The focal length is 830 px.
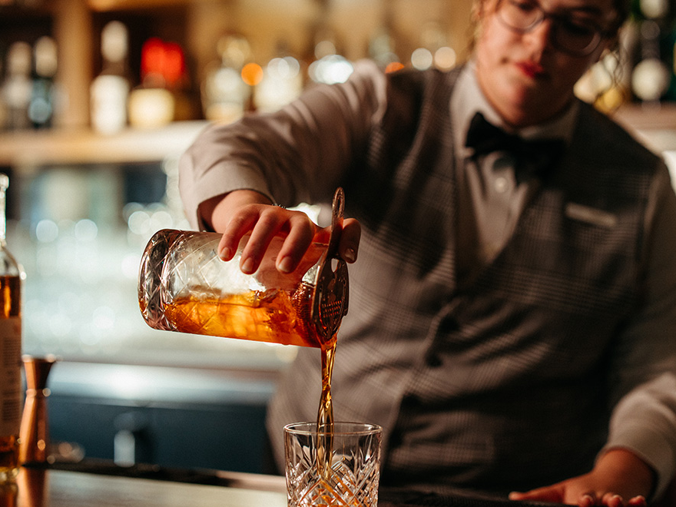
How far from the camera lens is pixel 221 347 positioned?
8.49 feet

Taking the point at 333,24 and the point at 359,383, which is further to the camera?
the point at 333,24

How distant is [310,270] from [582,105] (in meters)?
0.90

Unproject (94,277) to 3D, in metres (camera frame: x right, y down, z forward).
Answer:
(-0.80, 0.08, 2.78)

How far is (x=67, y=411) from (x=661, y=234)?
176 centimetres

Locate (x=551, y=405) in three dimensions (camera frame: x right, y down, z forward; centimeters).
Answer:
(34, 24, 133)

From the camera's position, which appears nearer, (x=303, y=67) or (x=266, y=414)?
(x=266, y=414)

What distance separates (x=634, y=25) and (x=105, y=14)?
1.79m

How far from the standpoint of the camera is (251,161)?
3.32 ft

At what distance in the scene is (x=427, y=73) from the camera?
141 cm

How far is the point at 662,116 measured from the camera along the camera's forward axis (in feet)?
7.47

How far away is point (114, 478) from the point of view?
3.12 feet

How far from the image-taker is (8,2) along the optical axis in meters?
3.08

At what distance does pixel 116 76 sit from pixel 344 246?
8.03 ft

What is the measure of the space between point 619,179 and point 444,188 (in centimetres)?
30

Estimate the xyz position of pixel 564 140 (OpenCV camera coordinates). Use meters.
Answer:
(0.38, -0.19, 1.37)

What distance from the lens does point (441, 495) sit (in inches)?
35.2

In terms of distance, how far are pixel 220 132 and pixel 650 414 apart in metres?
0.70

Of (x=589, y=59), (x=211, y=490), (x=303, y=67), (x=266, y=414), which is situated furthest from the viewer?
(x=303, y=67)

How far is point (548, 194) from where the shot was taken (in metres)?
1.36

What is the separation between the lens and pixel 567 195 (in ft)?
4.47

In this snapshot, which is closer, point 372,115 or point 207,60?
point 372,115

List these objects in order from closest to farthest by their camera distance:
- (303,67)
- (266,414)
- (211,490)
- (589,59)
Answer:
(211,490)
(589,59)
(266,414)
(303,67)
